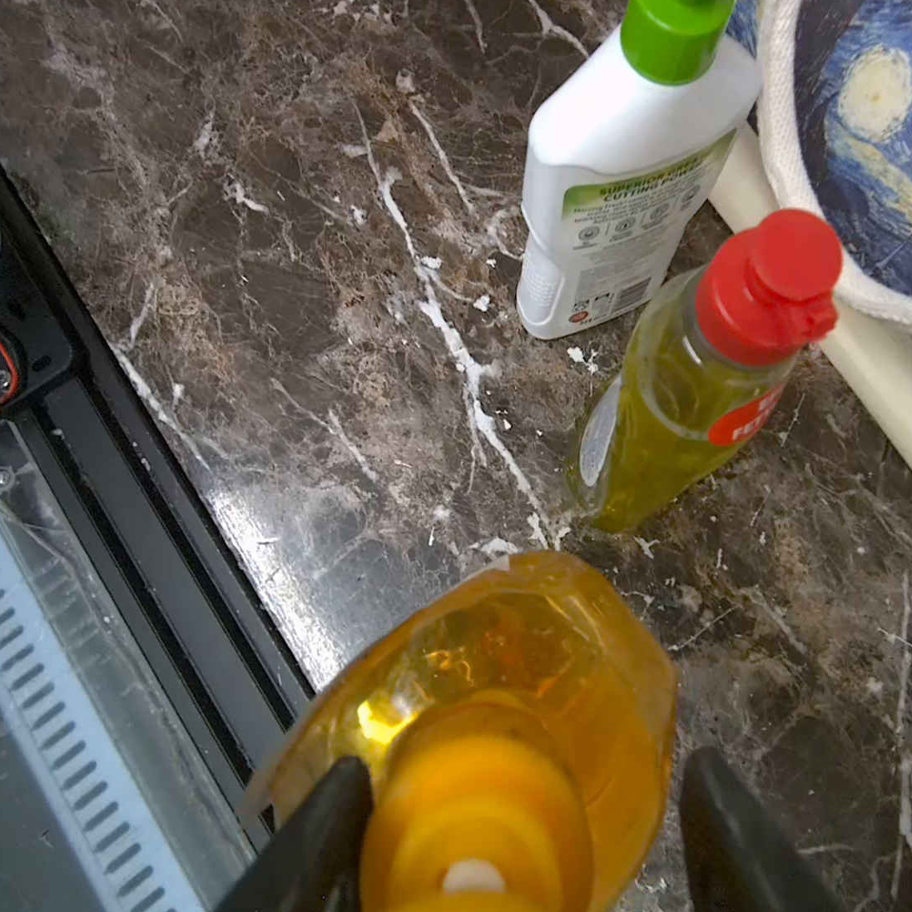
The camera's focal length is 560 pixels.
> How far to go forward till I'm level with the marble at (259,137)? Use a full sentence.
Only counting the approach direction, the marble at (259,137) is forward of the fingertip plane by 0.333m.
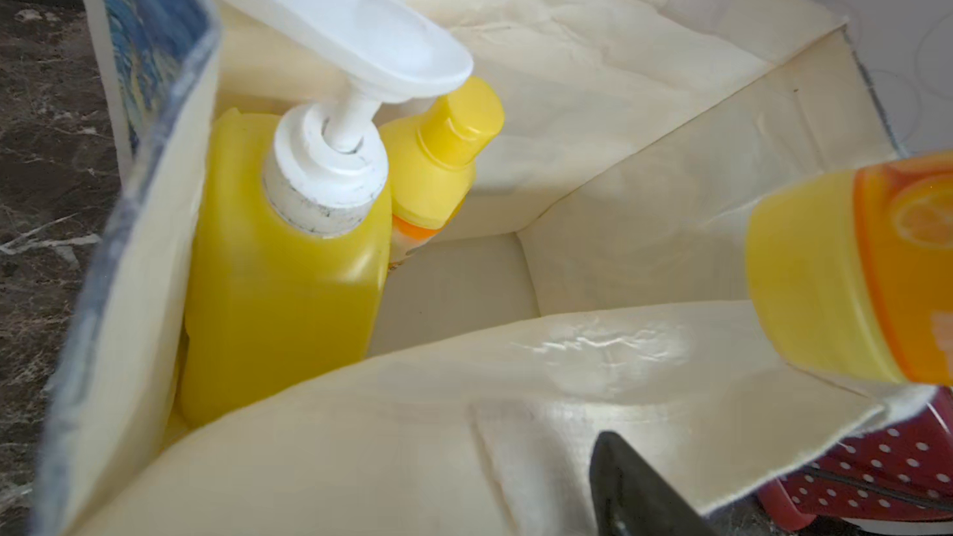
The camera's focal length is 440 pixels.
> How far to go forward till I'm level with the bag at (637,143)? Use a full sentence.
Only counting the approach direction, the bag at (637,143) is forward of the fingertip plane by 0.254m.
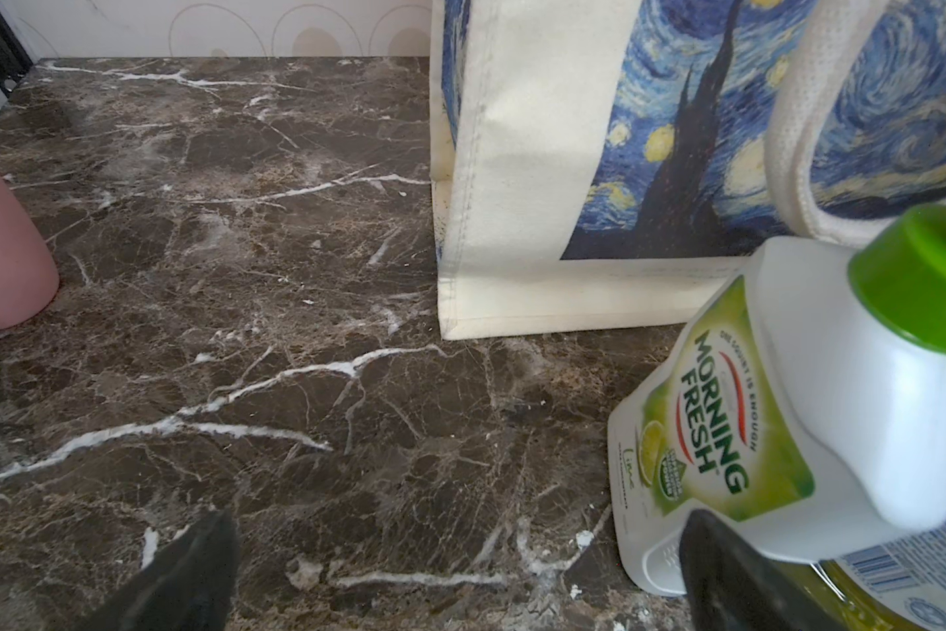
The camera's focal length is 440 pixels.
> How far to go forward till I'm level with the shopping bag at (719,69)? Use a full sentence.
Only counting the approach direction, the shopping bag at (719,69) is forward of the fingertip plane by 0.130m.
